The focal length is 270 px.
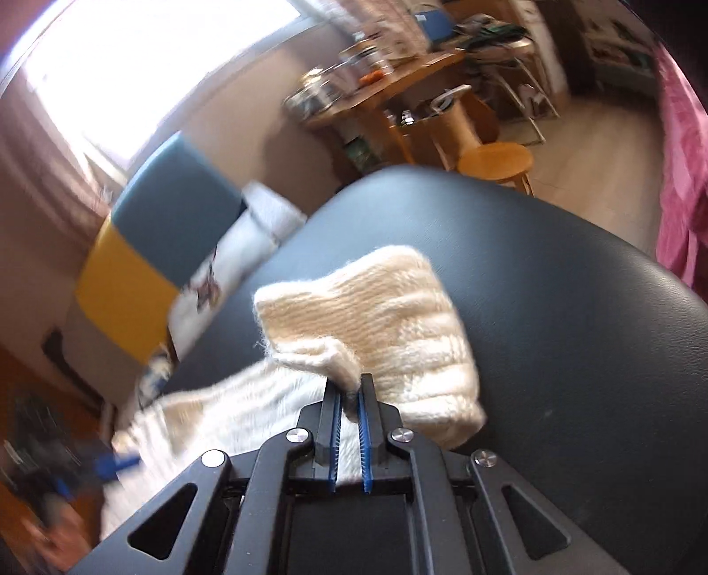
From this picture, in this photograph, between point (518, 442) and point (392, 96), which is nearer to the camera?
point (518, 442)

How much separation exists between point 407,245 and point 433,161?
26.49 inches

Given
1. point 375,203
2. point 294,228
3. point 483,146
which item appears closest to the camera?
point 375,203

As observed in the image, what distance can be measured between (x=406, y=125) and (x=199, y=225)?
693mm

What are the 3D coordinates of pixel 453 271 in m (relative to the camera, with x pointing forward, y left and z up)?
(0.183, -0.074, 0.026)

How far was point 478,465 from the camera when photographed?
0.206 feet

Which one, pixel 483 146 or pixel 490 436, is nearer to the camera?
pixel 490 436

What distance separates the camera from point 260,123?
33.49 inches

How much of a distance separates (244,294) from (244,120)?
88.7 centimetres

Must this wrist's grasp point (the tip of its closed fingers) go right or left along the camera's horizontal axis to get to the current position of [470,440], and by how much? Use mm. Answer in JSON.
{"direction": "right", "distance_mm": 62}

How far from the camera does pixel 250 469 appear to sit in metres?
0.067

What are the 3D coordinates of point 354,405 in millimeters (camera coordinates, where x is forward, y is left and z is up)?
(111, -2, -42)

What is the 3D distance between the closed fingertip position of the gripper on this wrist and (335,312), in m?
0.036

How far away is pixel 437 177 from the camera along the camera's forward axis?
0.256 meters

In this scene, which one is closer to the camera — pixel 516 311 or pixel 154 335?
pixel 516 311

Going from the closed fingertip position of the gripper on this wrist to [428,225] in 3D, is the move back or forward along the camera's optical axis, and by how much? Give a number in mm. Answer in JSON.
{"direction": "forward", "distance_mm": 94}

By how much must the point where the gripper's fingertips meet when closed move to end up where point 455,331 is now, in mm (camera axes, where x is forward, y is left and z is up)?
(3, -53, 24)

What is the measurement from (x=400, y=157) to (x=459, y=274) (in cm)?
69.3

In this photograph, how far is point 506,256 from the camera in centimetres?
16.3

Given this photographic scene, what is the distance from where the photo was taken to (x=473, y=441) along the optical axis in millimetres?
119

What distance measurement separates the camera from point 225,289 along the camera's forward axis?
2.062 ft

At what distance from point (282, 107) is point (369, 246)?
3.229 ft

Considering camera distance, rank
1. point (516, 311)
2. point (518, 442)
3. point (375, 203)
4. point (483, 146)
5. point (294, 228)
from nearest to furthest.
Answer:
1. point (518, 442)
2. point (516, 311)
3. point (375, 203)
4. point (294, 228)
5. point (483, 146)

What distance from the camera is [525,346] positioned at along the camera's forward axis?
12.7 centimetres

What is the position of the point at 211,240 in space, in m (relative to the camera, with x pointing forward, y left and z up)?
(0.762, 0.434, 0.213)

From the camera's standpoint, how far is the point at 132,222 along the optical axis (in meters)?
0.647
